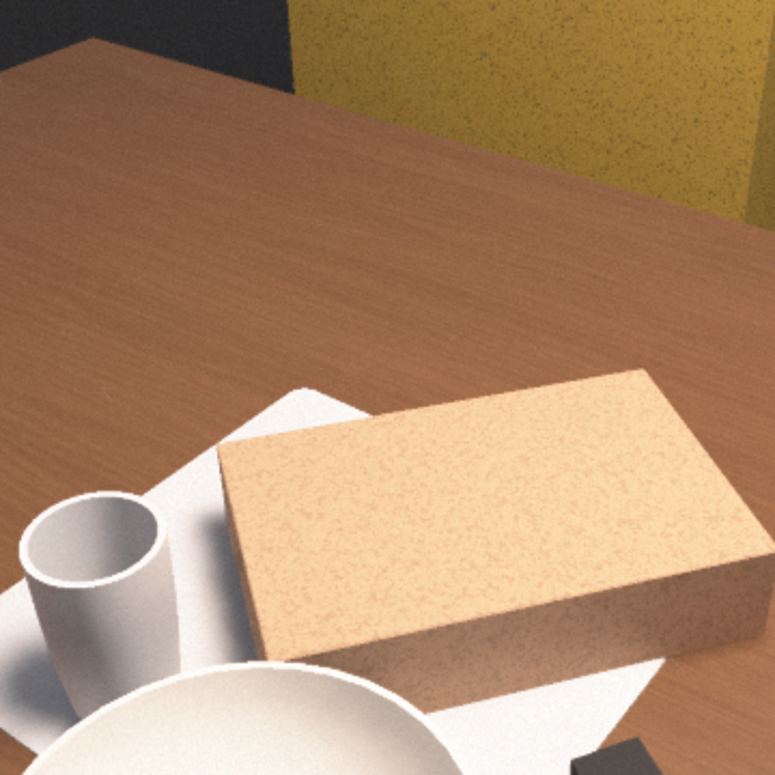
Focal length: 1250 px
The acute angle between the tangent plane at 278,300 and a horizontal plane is 0°.
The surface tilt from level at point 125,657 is 87°.
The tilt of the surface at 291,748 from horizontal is 60°.
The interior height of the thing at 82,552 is 9 centimetres.
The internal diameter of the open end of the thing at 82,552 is 5 centimetres.
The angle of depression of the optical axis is 35°.
